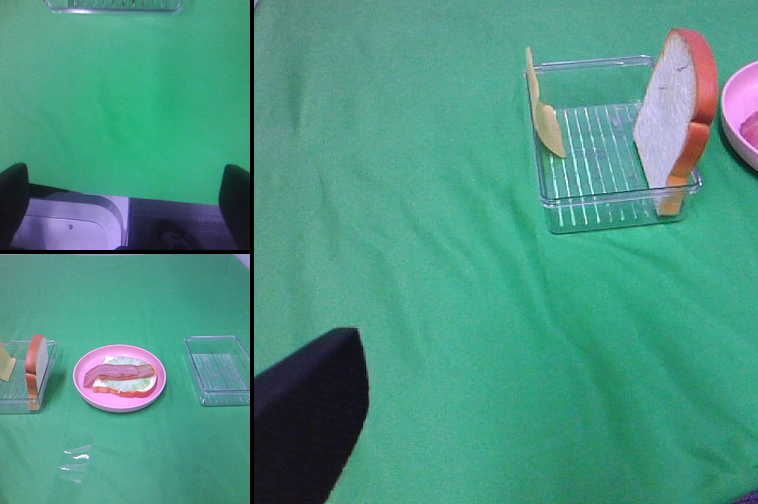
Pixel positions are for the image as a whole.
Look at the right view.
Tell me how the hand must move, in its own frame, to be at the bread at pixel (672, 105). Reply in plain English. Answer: You'd move 83 millimeters right, 6 millimeters up and 344 millimeters forward.
